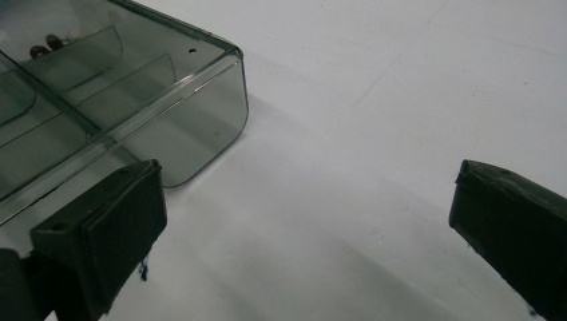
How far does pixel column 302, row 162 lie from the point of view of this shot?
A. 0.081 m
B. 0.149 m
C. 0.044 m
B
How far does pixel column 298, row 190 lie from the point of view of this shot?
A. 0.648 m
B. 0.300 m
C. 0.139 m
C
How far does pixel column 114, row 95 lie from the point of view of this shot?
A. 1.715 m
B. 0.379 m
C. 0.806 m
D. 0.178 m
D
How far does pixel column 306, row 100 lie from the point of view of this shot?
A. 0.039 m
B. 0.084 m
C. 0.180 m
C
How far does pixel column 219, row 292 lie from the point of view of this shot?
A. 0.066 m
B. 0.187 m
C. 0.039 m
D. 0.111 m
D
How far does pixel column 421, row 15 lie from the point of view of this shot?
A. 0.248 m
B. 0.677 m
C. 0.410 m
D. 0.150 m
A
